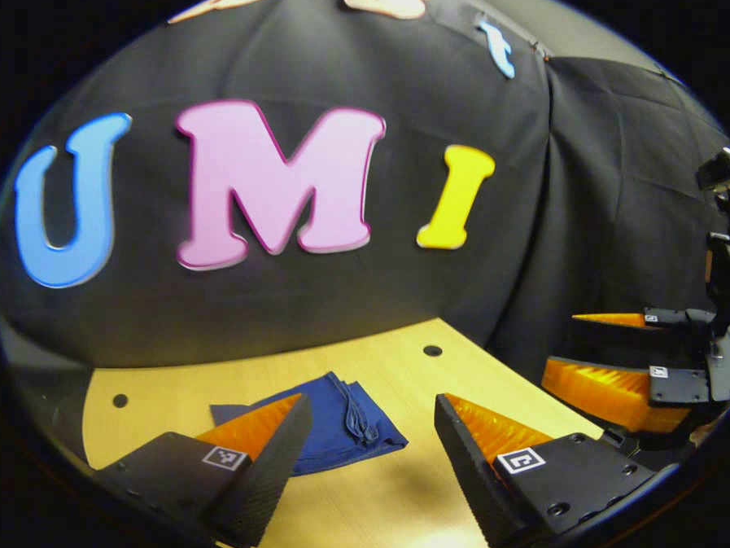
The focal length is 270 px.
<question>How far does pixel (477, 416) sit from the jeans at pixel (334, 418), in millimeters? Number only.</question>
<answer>400</answer>
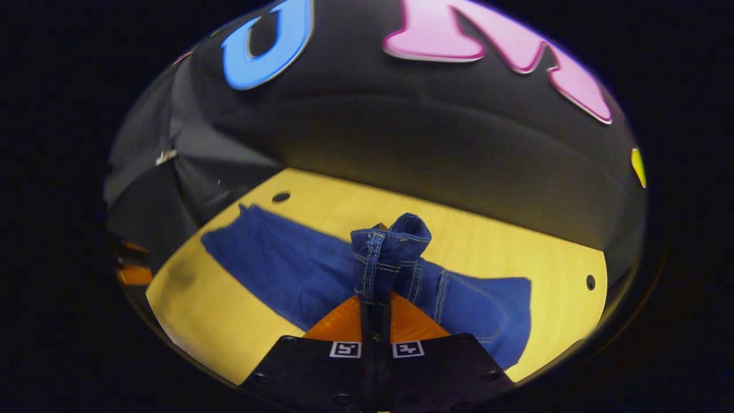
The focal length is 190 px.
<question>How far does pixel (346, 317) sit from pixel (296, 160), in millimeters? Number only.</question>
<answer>526</answer>
